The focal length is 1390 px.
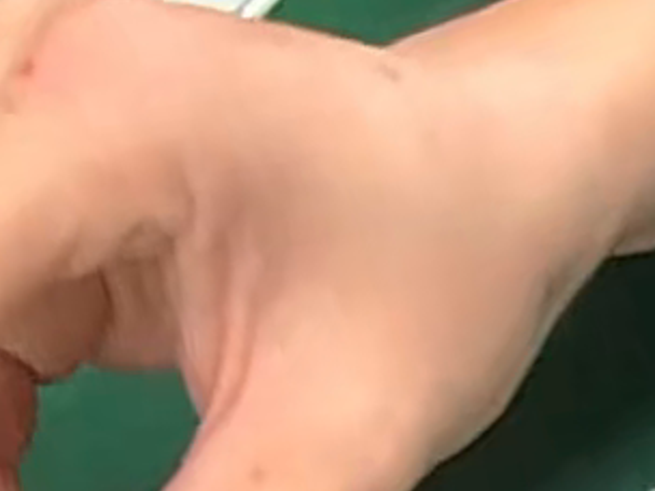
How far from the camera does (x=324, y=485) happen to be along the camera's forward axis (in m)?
0.149

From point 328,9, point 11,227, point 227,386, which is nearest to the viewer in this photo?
point 11,227

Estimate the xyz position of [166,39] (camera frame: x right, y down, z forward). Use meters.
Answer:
(-0.016, -0.021, 0.141)

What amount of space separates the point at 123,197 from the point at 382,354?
3.5cm

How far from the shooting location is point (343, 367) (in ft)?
0.496

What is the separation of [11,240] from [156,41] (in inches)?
1.05

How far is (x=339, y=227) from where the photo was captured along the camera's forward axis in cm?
14.8

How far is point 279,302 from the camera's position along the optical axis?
0.150 m

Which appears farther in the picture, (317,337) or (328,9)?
(328,9)

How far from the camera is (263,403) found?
0.149 m

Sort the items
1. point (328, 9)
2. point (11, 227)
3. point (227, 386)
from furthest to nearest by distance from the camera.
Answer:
point (328, 9) > point (227, 386) > point (11, 227)

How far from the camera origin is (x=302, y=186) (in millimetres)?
145

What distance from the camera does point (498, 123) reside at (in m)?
0.170

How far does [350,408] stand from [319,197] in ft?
0.076

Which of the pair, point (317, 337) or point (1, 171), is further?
point (317, 337)

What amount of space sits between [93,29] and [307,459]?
0.051 meters

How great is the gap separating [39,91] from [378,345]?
4.6 centimetres

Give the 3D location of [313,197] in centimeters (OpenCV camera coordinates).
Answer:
(-0.2, -0.5, 14.6)

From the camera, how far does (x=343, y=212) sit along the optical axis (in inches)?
5.81

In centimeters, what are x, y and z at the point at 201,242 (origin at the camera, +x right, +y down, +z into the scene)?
(-1.3, 0.0, 14.2)

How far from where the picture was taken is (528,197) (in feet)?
0.546
